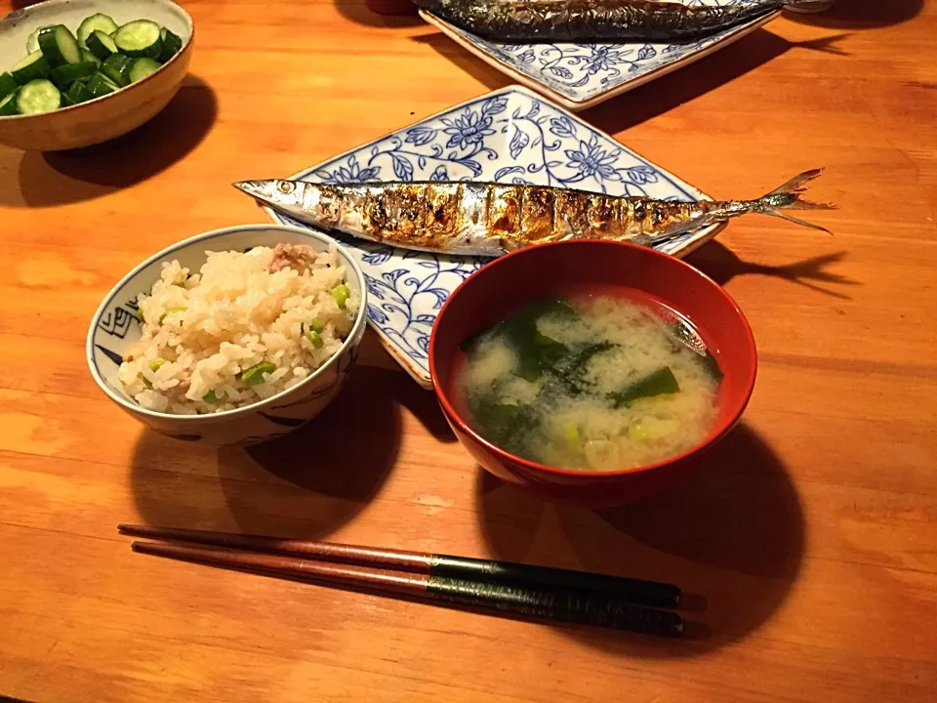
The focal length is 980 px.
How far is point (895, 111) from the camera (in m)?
0.562
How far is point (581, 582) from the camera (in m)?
0.353
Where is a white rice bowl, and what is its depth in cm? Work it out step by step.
Position in the image: (236, 330)
Opposite edges: (117, 377), (355, 291)
Apparent size = √((355 - 117)² + (377 - 291)²) = 253 px
Real size ≈ 9.9 cm
Distance = focal length · real size / apparent size = 980 · 9.9 / 253 = 38.3 cm
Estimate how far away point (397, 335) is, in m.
0.426
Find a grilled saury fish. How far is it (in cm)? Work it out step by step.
Position in the image: (503, 213)
Opposite edges: (234, 184), (830, 208)
Apparent size = √((830 - 234)² + (208 - 184)²) = 596 px
Real size ≈ 29.1 cm
Distance = focal length · real size / apparent size = 980 · 29.1 / 596 = 47.8 cm
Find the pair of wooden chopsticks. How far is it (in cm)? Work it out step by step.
Position in the image: (433, 579)
Opposite edges: (117, 528), (679, 618)
Apparent size = √((679 - 117)² + (618 - 528)²) = 569 px
Real size ≈ 20.9 cm
Distance = focal length · real size / apparent size = 980 · 20.9 / 569 = 36.0 cm
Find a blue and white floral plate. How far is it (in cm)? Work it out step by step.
Position in the image: (479, 156)
Opposite edges: (354, 258), (608, 137)
Apparent size = √((608 - 354)² + (258 - 137)²) = 281 px
Real size ≈ 15.1 cm
Distance = focal length · real size / apparent size = 980 · 15.1 / 281 = 52.7 cm
